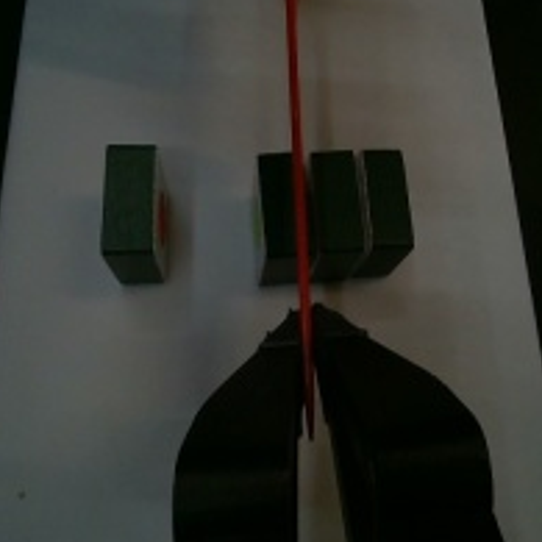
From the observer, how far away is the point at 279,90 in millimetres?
207

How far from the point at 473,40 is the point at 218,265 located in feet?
0.55

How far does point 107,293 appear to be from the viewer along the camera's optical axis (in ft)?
0.59

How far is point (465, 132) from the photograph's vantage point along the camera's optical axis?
212 mm

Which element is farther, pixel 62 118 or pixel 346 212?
pixel 62 118

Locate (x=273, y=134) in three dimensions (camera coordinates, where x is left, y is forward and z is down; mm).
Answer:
(-2, 202, -48)

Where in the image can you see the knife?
[296, 123]

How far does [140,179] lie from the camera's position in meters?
0.15

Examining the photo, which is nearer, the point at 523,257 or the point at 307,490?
the point at 307,490

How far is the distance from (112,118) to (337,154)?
10.4 cm

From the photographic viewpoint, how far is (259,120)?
0.664 ft

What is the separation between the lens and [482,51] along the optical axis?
224 millimetres

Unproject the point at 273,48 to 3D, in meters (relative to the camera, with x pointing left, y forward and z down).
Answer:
(-0.002, 0.212, -0.083)

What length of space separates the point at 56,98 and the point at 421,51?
0.18 m

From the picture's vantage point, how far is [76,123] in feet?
0.64

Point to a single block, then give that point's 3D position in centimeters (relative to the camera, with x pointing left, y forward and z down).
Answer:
[132,207], at (4.7, 15.0, -1.6)

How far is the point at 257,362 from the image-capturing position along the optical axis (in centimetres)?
10.3

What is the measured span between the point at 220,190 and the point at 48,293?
7.7 centimetres
